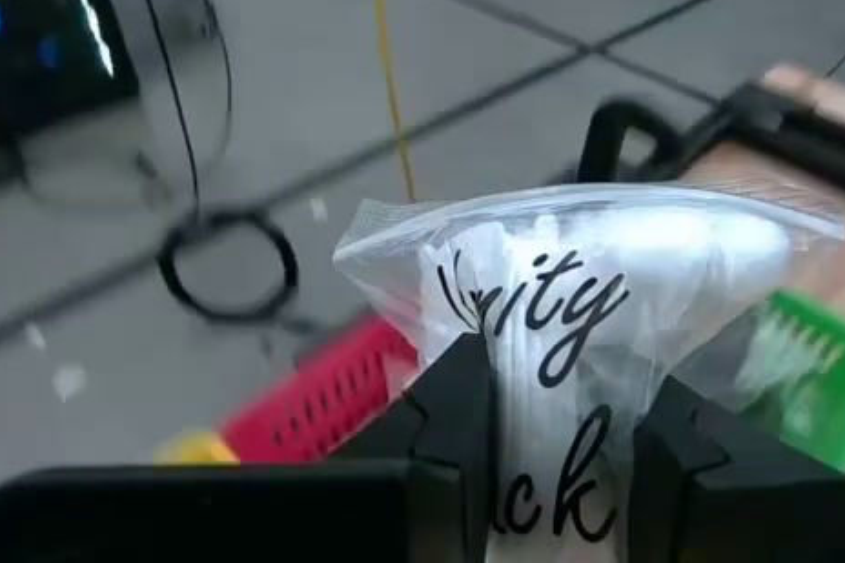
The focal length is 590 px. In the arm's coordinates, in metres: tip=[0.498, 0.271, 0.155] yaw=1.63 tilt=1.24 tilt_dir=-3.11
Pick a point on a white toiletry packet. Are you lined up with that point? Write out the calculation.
White toiletry packet: pixel (583, 297)
Going straight down, the gripper lands at: (532, 344)
Offset right in the image ≈ 0.005 m
Offset up in the image ≈ -0.007 m, ignoring height (the point only appears above the landing spot because of the viewpoint)
Image right, in the arm's axes = (cos(yaw), sin(yaw)) = (cos(1.63), sin(1.63)) = (-0.059, 0.998)
Image up, in the arm's axes = (-sin(yaw), cos(yaw)) = (-0.998, -0.059)
Move = offset right × image right + offset up × image up = 0.005 × (-0.059, 0.998) + (-0.007) × (-0.998, -0.059) = (0.007, 0.005) m
Goal = tip + move = (0.498, 0.271) + (0.007, 0.005) = (0.505, 0.276) m
Length of the move = √(0.007² + 0.005²) = 0.009 m
Lined up (within 0.02 m)? 0.009 < 0.02, so yes
